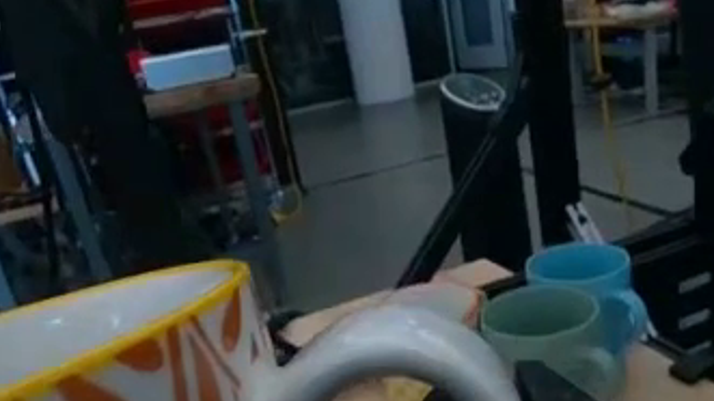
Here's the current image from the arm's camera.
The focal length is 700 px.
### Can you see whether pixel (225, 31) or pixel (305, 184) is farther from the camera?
pixel (305, 184)

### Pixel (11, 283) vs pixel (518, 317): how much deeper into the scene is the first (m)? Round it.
2.3 meters

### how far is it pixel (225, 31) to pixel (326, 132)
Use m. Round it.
1.6 meters

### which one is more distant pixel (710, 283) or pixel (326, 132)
pixel (326, 132)

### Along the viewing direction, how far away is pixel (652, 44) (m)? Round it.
4.2 meters

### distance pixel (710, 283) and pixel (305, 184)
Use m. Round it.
4.0 meters

